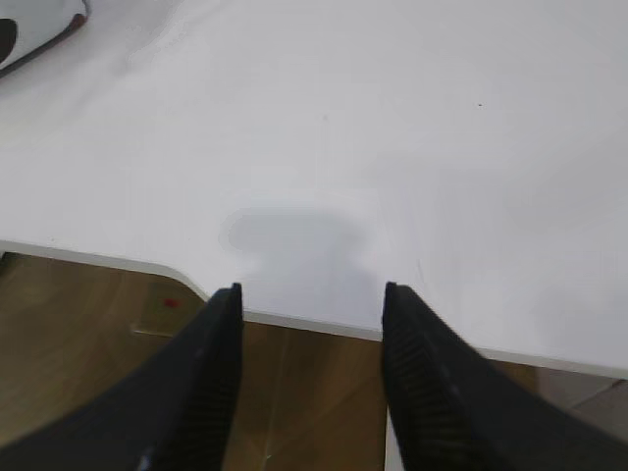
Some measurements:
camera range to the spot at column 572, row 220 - 0.398 m
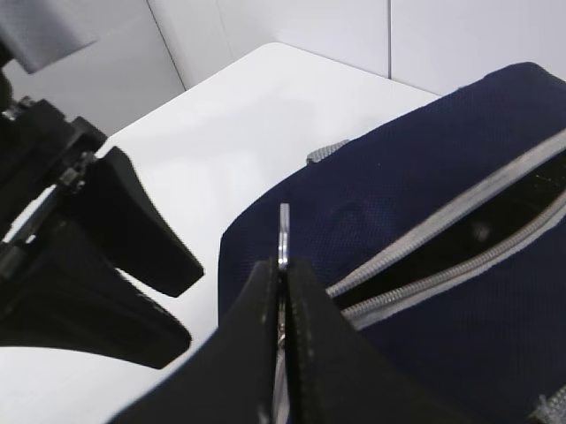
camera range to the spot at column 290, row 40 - 0.779 m
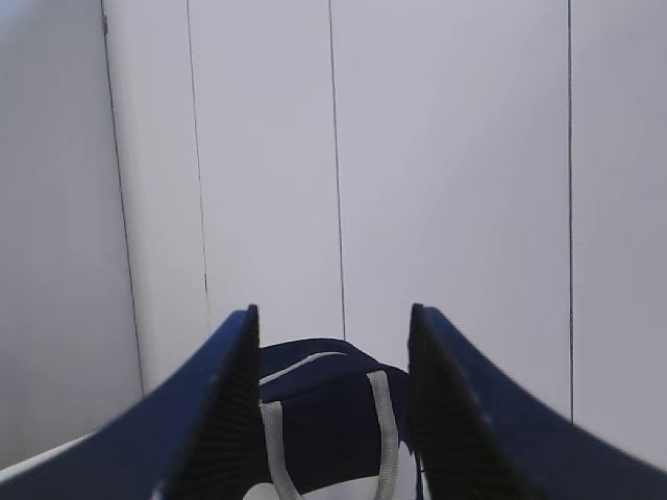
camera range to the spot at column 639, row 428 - 0.677 m
